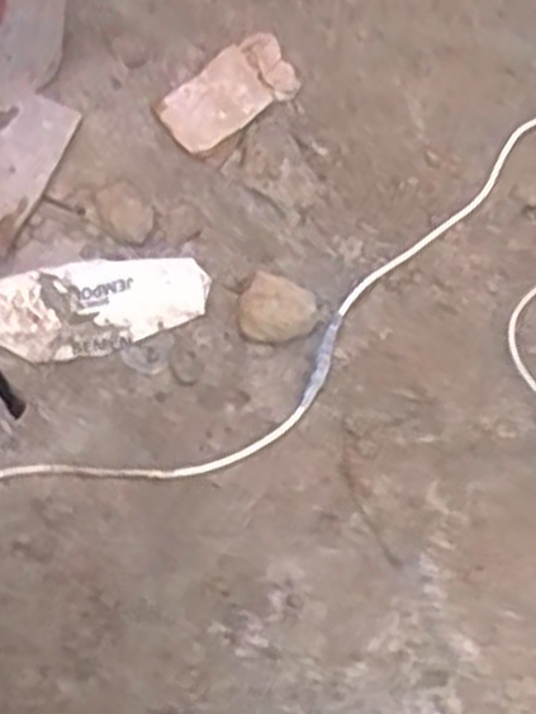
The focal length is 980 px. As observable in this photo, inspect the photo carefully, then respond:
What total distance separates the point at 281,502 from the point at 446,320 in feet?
1.473

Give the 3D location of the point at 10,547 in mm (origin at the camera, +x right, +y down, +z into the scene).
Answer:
(-363, 268, 1361)

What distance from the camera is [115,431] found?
1484 millimetres

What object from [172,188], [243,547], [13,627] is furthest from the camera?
[172,188]

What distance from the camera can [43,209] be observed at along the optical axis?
165.4 centimetres

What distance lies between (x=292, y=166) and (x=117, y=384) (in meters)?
0.526

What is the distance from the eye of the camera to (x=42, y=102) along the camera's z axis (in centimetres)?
167.7

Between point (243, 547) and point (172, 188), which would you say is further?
point (172, 188)

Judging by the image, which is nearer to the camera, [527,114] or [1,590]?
[1,590]

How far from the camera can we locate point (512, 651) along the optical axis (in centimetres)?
143.5

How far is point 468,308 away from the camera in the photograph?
1.691 metres

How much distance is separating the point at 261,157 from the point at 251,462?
1.869 ft

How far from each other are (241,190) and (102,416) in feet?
1.639

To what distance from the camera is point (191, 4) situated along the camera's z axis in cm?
188.7

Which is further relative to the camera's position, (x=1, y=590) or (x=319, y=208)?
(x=319, y=208)

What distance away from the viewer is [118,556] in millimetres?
1391

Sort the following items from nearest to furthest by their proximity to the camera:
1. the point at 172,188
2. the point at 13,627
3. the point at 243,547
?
the point at 13,627 < the point at 243,547 < the point at 172,188

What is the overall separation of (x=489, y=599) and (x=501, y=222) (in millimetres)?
662

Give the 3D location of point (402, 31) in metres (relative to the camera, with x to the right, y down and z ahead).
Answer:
(0.265, -0.646, 1.948)

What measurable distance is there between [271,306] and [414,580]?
0.468 m

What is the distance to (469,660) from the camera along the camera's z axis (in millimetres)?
1407

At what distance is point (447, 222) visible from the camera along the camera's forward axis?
5.661ft

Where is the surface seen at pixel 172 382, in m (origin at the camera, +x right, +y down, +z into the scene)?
(-0.152, 0.040, 1.547)
